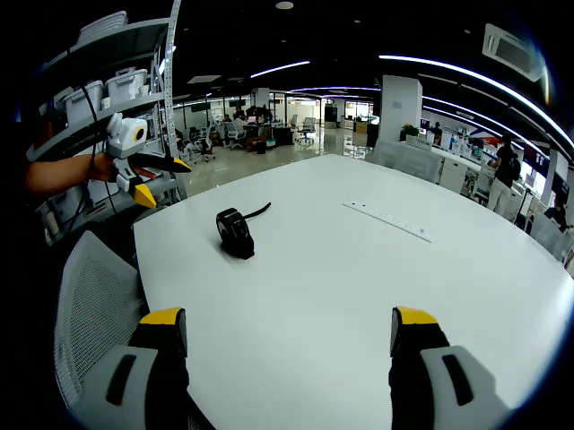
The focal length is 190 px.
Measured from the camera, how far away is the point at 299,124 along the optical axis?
18.363ft

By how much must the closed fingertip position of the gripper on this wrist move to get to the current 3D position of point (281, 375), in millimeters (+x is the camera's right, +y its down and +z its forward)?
(-16, 136, 59)

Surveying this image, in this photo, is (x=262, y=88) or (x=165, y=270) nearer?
(x=165, y=270)

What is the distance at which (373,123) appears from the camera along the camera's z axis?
4.983m

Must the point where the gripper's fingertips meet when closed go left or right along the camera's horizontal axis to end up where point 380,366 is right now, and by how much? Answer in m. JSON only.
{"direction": "right", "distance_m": 0.120}

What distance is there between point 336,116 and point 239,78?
3.325 metres

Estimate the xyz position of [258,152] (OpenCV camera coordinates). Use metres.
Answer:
(-0.787, -1.730, 4.494)

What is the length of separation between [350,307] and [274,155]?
4.280m

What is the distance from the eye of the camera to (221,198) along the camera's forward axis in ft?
2.048

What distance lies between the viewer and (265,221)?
1.629 ft

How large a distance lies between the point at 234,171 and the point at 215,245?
3.166m

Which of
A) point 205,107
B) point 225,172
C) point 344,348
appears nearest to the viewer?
point 344,348

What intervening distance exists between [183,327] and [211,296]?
231 mm

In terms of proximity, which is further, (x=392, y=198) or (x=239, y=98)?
(x=239, y=98)

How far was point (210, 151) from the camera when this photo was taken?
421.5 centimetres

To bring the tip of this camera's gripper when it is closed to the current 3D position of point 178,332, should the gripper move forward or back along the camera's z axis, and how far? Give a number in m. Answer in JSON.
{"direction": "back", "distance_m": 0.051}

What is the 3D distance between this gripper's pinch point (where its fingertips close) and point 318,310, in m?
0.173

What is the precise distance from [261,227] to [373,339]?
1.161 feet

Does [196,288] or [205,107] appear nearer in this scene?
[196,288]

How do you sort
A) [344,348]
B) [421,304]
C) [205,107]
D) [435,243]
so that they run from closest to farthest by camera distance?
[344,348], [421,304], [435,243], [205,107]

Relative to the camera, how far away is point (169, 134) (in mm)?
821

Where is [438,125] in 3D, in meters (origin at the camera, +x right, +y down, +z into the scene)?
(4.478, -2.910, 3.888)

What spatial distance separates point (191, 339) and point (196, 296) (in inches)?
3.33

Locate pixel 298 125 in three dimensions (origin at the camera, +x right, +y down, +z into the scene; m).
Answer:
(0.256, -3.076, 5.539)

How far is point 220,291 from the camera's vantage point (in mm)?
304

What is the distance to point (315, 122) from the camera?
5.348 metres

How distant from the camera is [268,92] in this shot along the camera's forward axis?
528.5 centimetres
